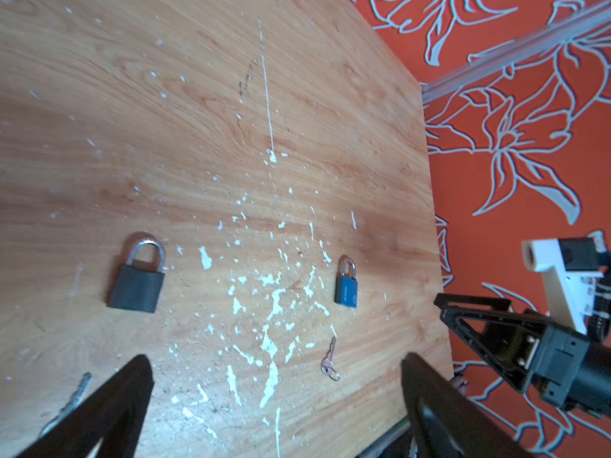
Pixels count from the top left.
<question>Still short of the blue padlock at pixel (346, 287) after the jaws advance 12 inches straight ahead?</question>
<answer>no</answer>
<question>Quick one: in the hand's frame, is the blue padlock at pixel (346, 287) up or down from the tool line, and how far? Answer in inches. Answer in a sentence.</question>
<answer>The TCP, moving up or down in the end effector's frame to center on the blue padlock at pixel (346, 287), needs to go 5.7 inches down.</answer>
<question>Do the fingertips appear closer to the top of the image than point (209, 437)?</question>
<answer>Yes.</answer>
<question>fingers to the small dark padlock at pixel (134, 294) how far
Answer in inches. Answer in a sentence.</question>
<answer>The gap is 5.3 inches.</answer>
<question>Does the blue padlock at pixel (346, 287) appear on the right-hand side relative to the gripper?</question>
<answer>yes</answer>
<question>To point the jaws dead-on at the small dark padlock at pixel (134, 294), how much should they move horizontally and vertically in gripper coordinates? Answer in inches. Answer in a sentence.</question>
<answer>Go 3.9 inches to the left and 1.6 inches down.</answer>
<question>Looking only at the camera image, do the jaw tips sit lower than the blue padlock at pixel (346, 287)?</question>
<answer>Yes.</answer>
